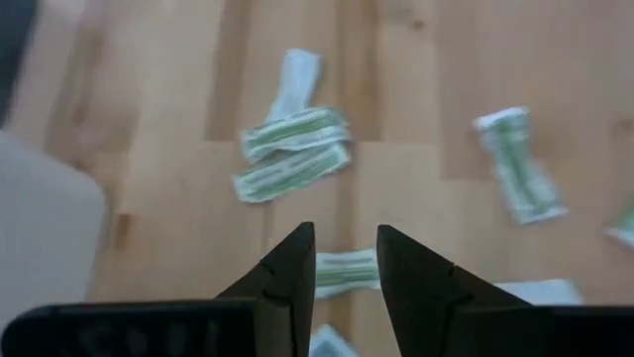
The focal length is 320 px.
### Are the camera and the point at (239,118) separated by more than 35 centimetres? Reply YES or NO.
NO

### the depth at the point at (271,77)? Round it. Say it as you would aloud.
nineteen centimetres

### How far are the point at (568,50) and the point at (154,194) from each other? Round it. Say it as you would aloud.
twenty-four centimetres

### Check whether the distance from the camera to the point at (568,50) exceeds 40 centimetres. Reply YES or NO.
NO

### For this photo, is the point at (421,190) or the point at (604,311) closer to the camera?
the point at (604,311)

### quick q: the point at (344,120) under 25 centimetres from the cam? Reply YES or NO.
YES

